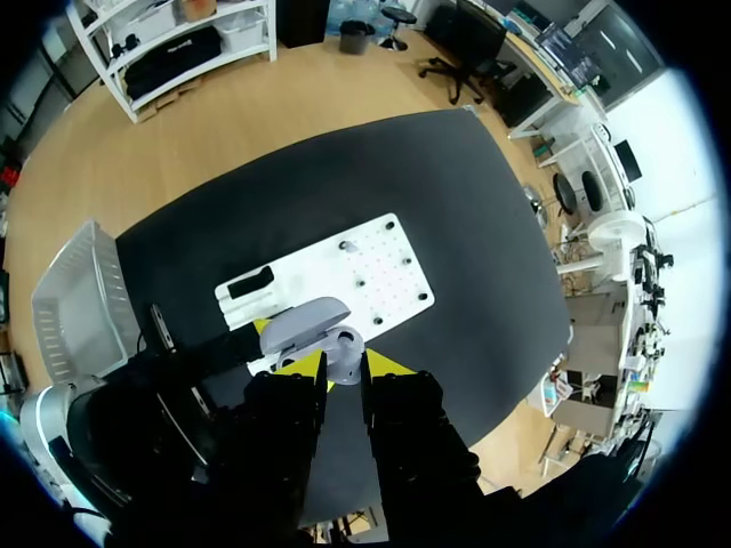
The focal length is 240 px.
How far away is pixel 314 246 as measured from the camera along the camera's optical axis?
34.6 centimetres

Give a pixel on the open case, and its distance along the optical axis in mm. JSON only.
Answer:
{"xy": [339, 337], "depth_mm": 115}

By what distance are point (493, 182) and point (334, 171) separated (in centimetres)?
34.9

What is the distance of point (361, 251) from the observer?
0.358 m

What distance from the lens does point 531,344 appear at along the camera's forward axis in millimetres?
406

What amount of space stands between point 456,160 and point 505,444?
178.7 cm

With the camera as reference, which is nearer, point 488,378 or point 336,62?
point 488,378

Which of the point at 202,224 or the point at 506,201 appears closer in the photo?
the point at 202,224

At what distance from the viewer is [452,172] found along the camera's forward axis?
0.422 m

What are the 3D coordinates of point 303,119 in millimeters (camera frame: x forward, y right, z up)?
(1214, -284, 861)

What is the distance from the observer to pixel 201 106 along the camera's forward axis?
3.632ft

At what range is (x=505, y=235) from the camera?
426 millimetres

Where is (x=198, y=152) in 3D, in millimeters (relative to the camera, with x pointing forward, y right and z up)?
(1072, -880, 652)

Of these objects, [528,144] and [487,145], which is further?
[528,144]

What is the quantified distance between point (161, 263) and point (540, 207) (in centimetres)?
225.7

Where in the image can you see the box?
[70, 300]

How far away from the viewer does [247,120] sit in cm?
115.1

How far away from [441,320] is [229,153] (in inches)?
51.60

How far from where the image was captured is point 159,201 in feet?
3.264
